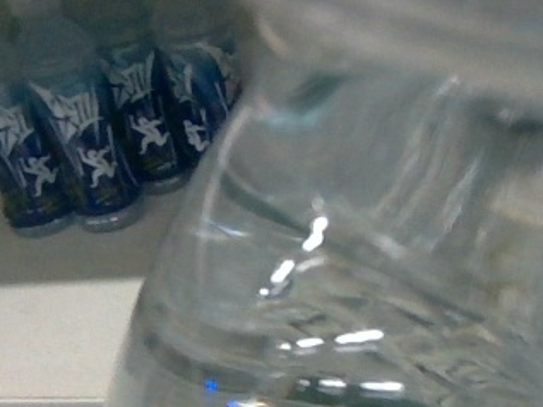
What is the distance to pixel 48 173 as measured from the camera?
638 mm

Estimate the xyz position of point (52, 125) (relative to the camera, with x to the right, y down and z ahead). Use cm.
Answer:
(-18.6, -6.5, 59.7)

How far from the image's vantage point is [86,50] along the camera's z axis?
1.903 ft

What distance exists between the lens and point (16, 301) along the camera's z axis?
569 millimetres

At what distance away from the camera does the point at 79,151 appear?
1.978 feet

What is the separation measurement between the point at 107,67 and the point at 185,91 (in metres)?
0.071

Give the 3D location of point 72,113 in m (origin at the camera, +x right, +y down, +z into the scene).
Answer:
(-0.166, -0.074, 0.586)

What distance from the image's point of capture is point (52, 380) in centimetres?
47.4

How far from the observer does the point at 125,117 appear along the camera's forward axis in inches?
25.41

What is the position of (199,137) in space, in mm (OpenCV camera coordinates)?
(-65, -59, 639)

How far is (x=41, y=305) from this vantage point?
55.7 centimetres

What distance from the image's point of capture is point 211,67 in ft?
1.977

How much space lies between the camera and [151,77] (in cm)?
63.2
